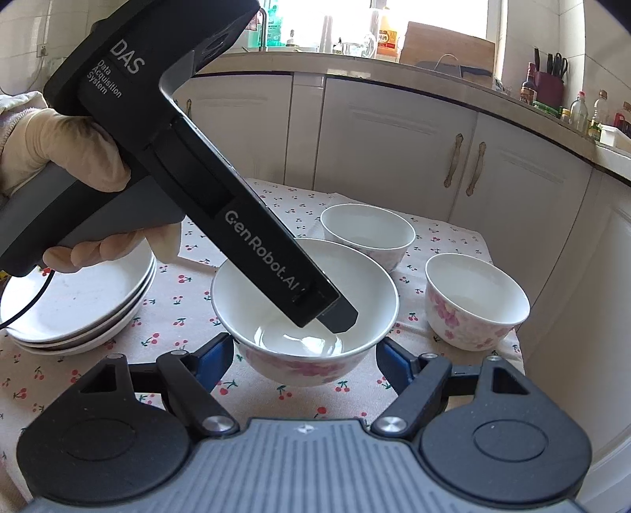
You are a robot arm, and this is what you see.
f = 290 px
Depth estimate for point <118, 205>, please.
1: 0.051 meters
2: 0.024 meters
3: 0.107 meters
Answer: 3
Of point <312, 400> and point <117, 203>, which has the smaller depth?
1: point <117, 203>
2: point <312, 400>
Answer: 1
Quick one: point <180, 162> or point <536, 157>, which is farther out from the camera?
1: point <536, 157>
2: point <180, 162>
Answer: 1
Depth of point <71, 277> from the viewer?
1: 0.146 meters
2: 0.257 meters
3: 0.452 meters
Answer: 2
